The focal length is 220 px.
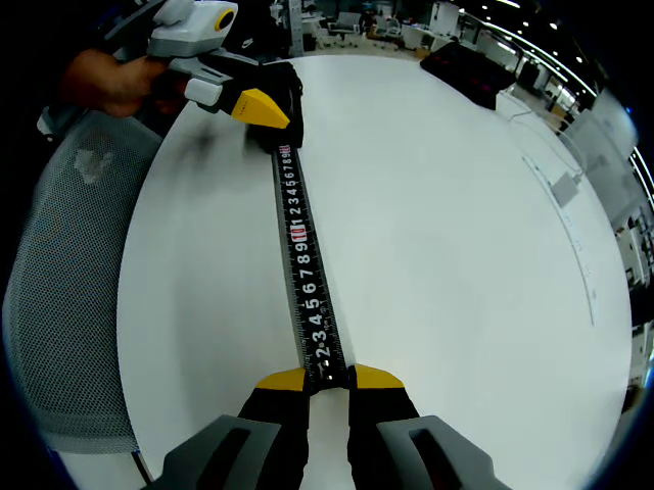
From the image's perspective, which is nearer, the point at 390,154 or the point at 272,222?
the point at 272,222

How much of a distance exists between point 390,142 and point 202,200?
0.195m

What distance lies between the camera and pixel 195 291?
0.141m

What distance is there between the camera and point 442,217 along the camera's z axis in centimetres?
16.1

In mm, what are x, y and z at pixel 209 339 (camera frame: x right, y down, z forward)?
(-84, 56, 128)

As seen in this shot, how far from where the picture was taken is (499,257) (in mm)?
149

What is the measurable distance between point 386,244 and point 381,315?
0.052m

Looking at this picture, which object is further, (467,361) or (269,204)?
(269,204)

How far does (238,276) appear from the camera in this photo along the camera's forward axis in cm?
14.5

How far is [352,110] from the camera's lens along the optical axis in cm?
21.7

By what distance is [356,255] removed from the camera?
5.90 inches

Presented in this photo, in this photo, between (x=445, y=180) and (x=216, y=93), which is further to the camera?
(x=445, y=180)

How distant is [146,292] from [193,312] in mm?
62

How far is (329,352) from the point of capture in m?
0.109

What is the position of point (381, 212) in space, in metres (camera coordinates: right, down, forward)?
(0.041, -0.036, 0.162)

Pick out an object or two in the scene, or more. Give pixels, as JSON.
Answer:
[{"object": "grey mesh chair", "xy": [71, 307]}]

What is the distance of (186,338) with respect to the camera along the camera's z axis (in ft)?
0.418

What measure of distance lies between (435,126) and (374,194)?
0.520 ft
